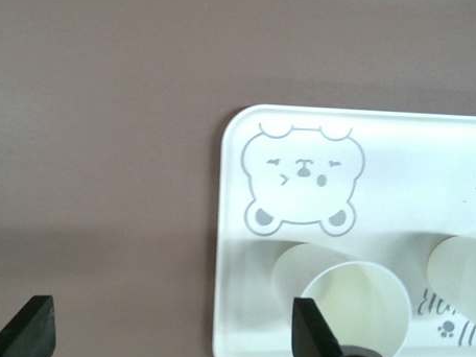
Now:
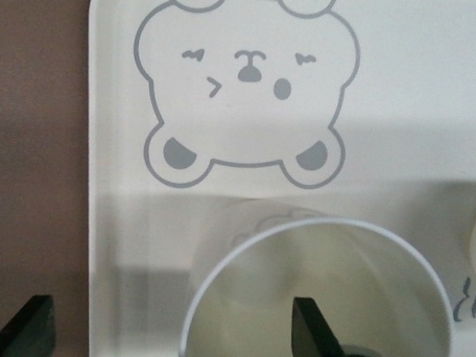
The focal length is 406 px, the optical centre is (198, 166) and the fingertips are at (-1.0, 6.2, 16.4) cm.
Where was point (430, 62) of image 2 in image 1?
[404, 165]
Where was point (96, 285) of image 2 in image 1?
[218, 291]
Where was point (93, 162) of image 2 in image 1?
[221, 223]
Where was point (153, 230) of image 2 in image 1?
[249, 260]
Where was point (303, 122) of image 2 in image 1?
[332, 199]
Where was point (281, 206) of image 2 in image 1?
[320, 247]
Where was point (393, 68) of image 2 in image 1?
[383, 168]
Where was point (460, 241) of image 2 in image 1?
[422, 267]
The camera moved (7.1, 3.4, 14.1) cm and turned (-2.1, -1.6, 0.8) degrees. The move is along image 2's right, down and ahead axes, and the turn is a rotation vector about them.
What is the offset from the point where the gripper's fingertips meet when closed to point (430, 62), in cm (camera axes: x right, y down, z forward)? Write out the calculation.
Same point in image 1: (404, 165)
Lens distortion: small
Without the rotation = (404, 165) rotated by (2.1, 1.6, -0.8) degrees = (419, 147)
Shift in y = 147 − 62 = 85 px
Pixels from centre = 147 − 166 = -19 px
Depth = (focal length × move down − pixels from centre × move ahead) / shift = (406 × 3.4 − (-19) × 14.1) / 85 = (1380.4 − (-267.9)) / 85 = 1648.3 / 85 = 19.4 cm
Right of the camera = (x − centre x) × depth / focal length = (430 − 198) × 19.4 / 406 = 11.1 cm
Down from the camera = (y − centre y) × depth / focal length = (62 − 166) × 19.4 / 406 = -5.0 cm
Offset = (right, down, depth) − fingertips = (11.1, -5.0, 19.4) − (-1.0, 6.2, 16.4) = (12.1, -11.2, 3.0) cm
Would closing now pinch that exact spot? no
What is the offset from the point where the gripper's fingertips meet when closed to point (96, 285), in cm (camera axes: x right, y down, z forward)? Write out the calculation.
Same point in image 1: (218, 291)
Lens distortion: small
Without the rotation = (218, 291) rotated by (2.1, 1.6, -0.8) degrees = (231, 275)
Shift in x = 231 − 96 = 135 px
Pixels from centre = 231 − 198 = 33 px
Depth = (focal length × move right − pixels from centre × move ahead) / shift = (406 × 7.1 − 33 × 14.1) / 135 = (2882.6 − 465.3) / 135 = 2417.3 / 135 = 17.9 cm
Right of the camera = (x − centre x) × depth / focal length = (96 − 198) × 17.9 / 406 = -4.5 cm
Down from the camera = (y − centre y) × depth / focal length = (285 − 166) × 17.9 / 406 = 5.2 cm
Offset = (right, down, depth) − fingertips = (-4.5, 5.2, 17.9) − (-1.0, 6.2, 16.4) = (-3.5, -1.0, 1.5) cm
Would closing now pinch that exact spot? no
